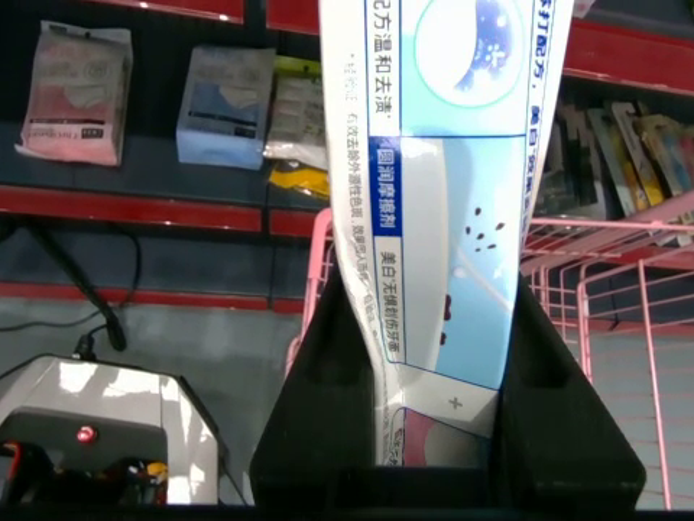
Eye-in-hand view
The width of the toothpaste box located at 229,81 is 4.3 inches.
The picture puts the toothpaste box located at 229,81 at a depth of 25.8 inches.
